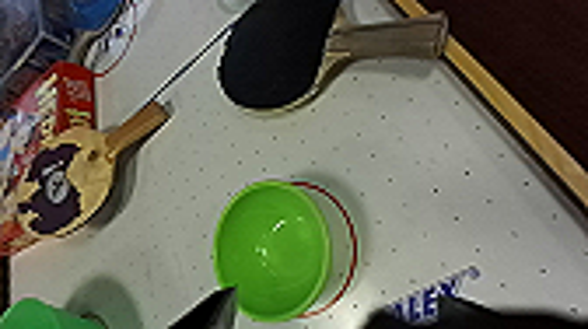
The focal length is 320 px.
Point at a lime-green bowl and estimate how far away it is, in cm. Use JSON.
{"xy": [271, 243], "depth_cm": 30.5}
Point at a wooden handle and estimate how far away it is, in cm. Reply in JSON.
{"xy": [148, 117], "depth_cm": 42.9}
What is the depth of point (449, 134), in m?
0.25
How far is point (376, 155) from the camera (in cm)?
28.0
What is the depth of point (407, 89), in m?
0.28
